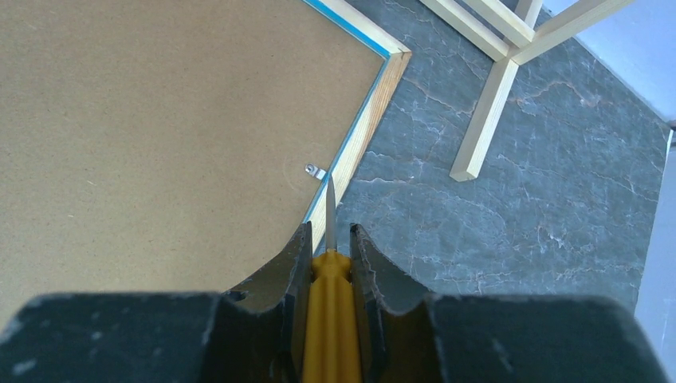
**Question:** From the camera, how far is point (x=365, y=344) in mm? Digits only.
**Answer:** 68

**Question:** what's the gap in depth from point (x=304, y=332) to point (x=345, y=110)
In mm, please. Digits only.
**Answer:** 178

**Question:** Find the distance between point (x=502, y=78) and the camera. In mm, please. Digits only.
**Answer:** 309

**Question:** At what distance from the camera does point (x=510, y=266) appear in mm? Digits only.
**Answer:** 316

